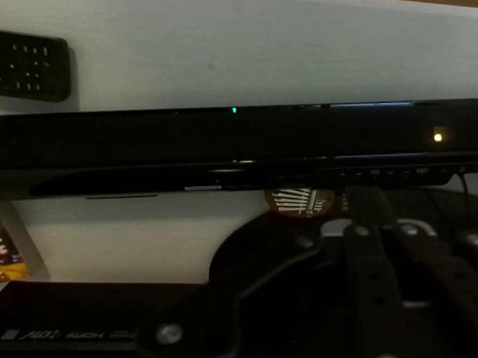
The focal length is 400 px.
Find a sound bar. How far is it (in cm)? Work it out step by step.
Position in the image: (130, 140)
Endpoints: (288, 105), (291, 186)
Size in the image = √((291 − 288)² + (186 − 105)²) = 81 px
Physical size ≈ 7.1 cm
Depth = focal length × physical size / size in the image = 400 × 7.1 / 81 = 35.1 cm
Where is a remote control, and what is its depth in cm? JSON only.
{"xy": [3, 63], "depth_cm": 34.6}
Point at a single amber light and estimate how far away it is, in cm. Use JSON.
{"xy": [438, 138], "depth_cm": 33.0}
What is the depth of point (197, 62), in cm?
37.6
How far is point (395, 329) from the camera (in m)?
0.078
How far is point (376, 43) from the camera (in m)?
0.375
